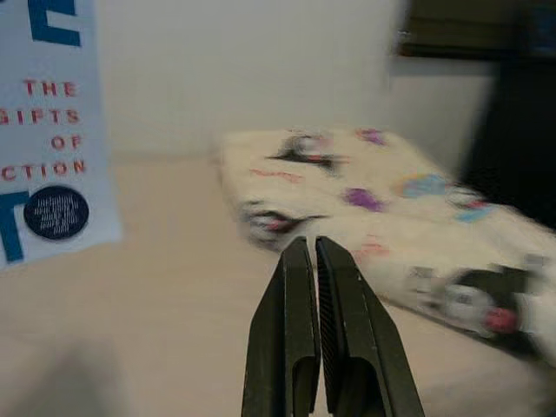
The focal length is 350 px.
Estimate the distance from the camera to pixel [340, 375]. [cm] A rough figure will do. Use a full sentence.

The camera sees pixel [340, 375] at a depth of 7 centimetres.

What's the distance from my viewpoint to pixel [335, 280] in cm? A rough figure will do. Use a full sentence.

In camera coordinates, pixel [335, 280] has a depth of 8 centimetres.

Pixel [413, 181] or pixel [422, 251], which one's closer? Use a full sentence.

Between pixel [422, 251] and pixel [413, 181], the lens is nearest to pixel [422, 251].

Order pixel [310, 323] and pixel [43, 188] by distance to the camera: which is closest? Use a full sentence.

Checking pixel [310, 323] against pixel [43, 188], the one with less depth is pixel [310, 323].

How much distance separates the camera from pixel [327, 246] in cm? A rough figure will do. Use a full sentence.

The image puts pixel [327, 246] at a depth of 10 centimetres.

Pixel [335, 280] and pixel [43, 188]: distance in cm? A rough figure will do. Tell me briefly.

Straight-line distance, pixel [335, 280] to pixel [43, 188]: 21 centimetres.

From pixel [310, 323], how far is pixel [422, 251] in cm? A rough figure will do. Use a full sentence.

The segment joining pixel [310, 323] and pixel [422, 251] has a length of 62 centimetres.

